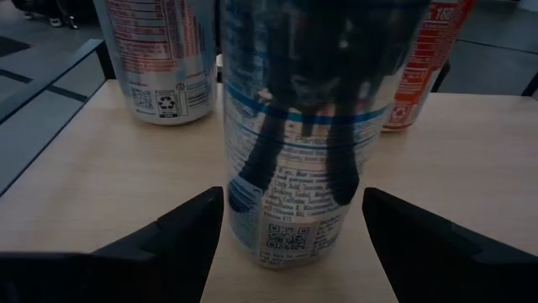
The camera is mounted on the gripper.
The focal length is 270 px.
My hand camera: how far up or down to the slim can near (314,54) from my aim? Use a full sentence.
Relative to where the jaws point in the wrist view, the slim can near (314,54) is 55 mm up.
